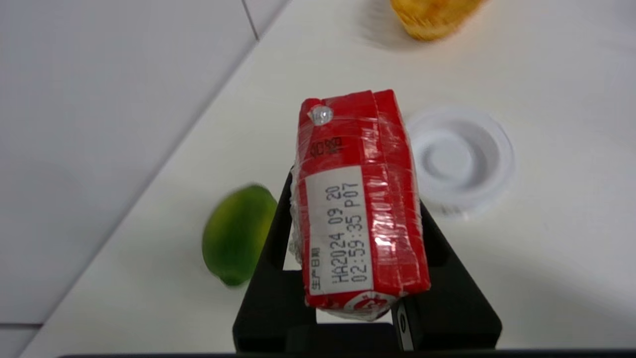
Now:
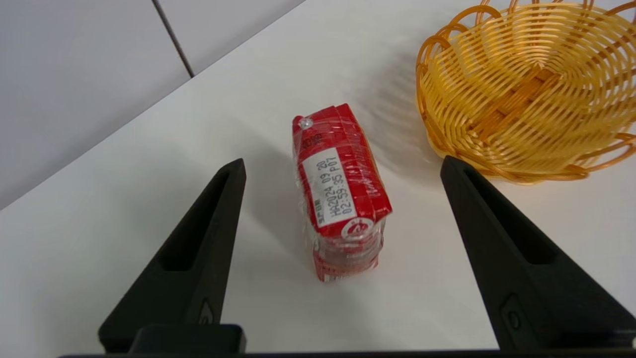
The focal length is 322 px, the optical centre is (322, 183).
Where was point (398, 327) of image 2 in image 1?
[419, 118]
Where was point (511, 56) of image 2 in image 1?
out of view
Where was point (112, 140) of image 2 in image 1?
[231, 85]
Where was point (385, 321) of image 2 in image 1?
[413, 118]
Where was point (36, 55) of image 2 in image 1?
[200, 38]
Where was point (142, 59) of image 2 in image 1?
[236, 34]
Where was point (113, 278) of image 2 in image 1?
[269, 142]
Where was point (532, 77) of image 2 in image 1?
out of view
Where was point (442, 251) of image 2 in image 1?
[431, 83]
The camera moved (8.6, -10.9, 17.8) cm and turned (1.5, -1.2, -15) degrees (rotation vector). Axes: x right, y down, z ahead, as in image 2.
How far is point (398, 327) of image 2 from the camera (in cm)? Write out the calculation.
Same point in image 1: (419, 118)
Lens distortion: small
With the camera's turn undone = (419, 118) rotated by (-1.5, 1.2, 15) degrees = (438, 154)
Disparity in y = 154 − 327 = -173 px
Pixels from centre = 154 − 183 = -29 px
Depth = (focal length × move down − pixels from centre × move ahead) / disparity = (322 × (-10.9) − (-29) × 17.8) / (-173) = (-3509.8 − (-516.2)) / (-173) = -2993.6 / (-173) = 17.3 cm
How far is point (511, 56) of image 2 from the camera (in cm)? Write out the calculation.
Same point in image 1: out of view, so can't triangulate
Depth by eye ≈ 23.0 cm
